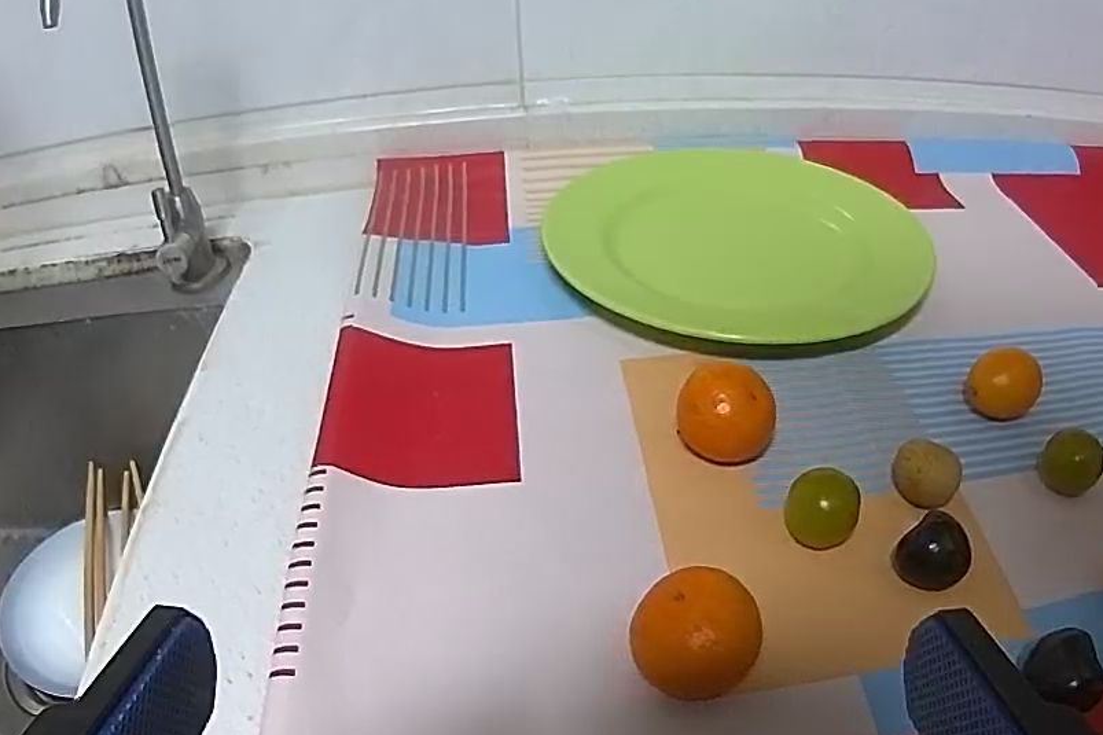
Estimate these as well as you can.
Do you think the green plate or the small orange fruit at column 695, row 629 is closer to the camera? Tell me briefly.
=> The small orange fruit is the nearer one.
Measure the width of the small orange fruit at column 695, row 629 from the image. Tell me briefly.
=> 4.1 cm
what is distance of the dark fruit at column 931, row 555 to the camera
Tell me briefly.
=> About 26.8 cm.
